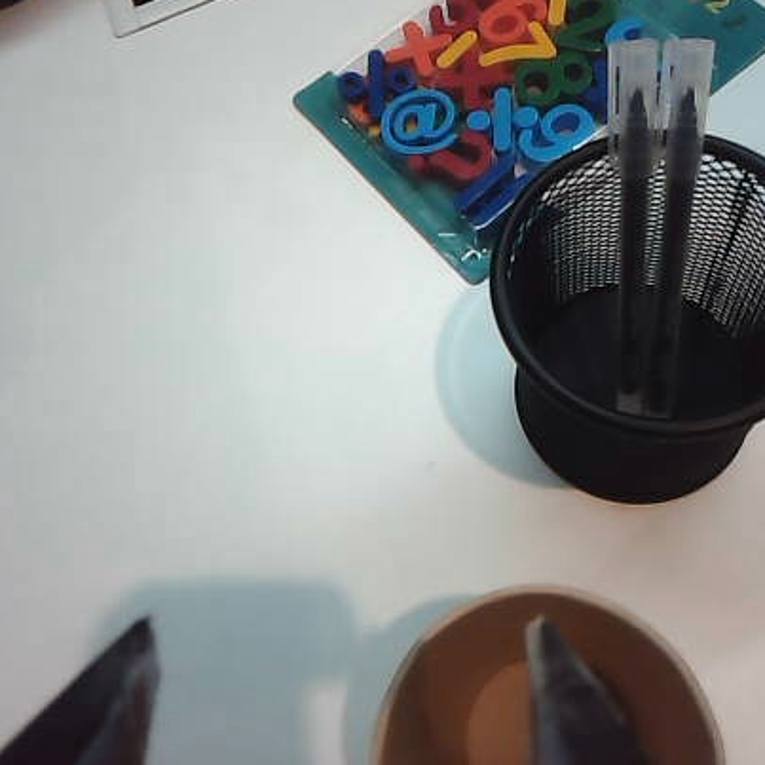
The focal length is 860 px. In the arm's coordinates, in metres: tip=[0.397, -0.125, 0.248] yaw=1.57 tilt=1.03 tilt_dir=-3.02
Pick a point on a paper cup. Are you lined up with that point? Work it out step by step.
Paper cup: pixel (454, 718)
Spot straight below the gripper: (520, 748)
Offset right in the picture ≈ -0.017 m
Offset up in the picture ≈ 0.007 m
Picture right, in the arm's axes = (cos(yaw), sin(yaw)) = (cos(1.57), sin(1.57)) = (0.001, 1.000)
Picture up, in the arm's axes = (-sin(yaw), cos(yaw)) = (-1.000, 0.001)
Move = offset right * picture right + offset up * picture up = -0.017 * (0.001, 1.000) + 0.007 * (-1.000, 0.001) = (-0.007, -0.017) m
Goal = tip + move = (0.397, -0.125) + (-0.007, -0.017) = (0.390, -0.142) m
Length of the move = sqrt((-0.007)^2 + (-0.017)^2) = 0.018 m
Lined up (within 0.02 m)? 0.018 < 0.02, so yes
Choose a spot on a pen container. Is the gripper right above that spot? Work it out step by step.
Pen container: pixel (631, 458)
Spot straight below the gripper: (520, 748)
Offset right in the picture ≈ 0.041 m
Offset up in the picture ≈ 0.081 m
Picture right, in the arm's axes = (cos(yaw), sin(yaw)) = (cos(1.57), sin(1.57)) = (0.001, 1.000)
Picture up, in the arm's axes = (-sin(yaw), cos(yaw)) = (-1.000, 0.001)
Move = offset right * picture right + offset up * picture up = 0.041 * (0.001, 1.000) + 0.081 * (-1.000, 0.001) = (-0.081, 0.041) m
Goal = tip + move = (0.397, -0.125) + (-0.081, 0.041) = (0.316, -0.084) m
Length of the move = sqrt((-0.081)^2 + 0.041^2) = 0.091 m
Lined up (within 0.02 m)? 0.091 >= 0.02, so no
